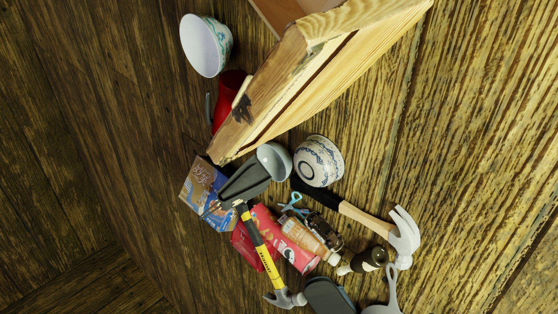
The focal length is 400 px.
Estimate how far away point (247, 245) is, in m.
1.185
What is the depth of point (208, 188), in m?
1.181
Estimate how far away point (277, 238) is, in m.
1.082
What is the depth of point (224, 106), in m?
0.943
